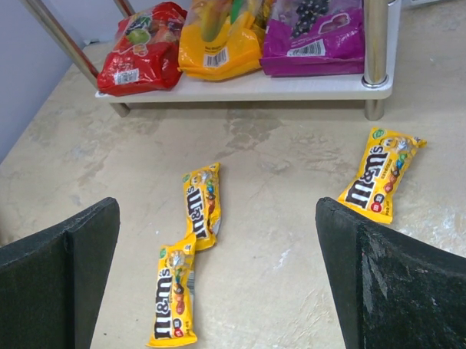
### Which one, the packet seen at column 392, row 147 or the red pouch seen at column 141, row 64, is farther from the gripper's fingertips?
The red pouch.

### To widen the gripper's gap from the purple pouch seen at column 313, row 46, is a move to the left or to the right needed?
Left.

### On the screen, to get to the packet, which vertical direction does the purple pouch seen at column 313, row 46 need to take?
Down.

